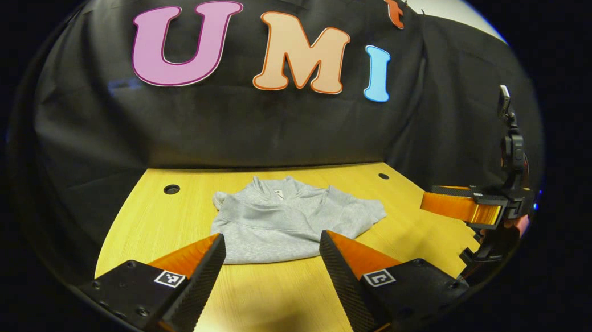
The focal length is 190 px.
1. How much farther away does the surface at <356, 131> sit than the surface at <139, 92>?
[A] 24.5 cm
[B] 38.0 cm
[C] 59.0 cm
B
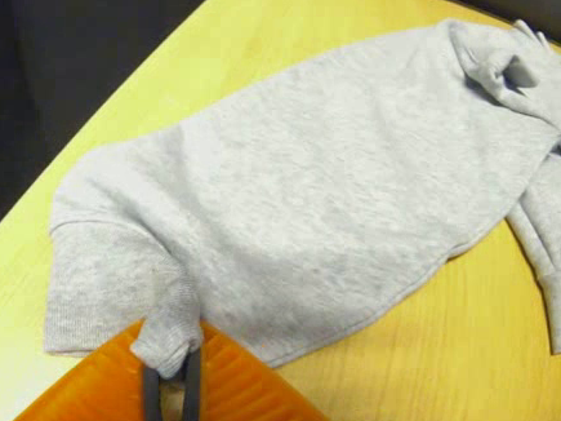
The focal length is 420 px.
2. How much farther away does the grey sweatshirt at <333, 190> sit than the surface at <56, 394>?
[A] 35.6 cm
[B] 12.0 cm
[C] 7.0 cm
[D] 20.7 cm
B
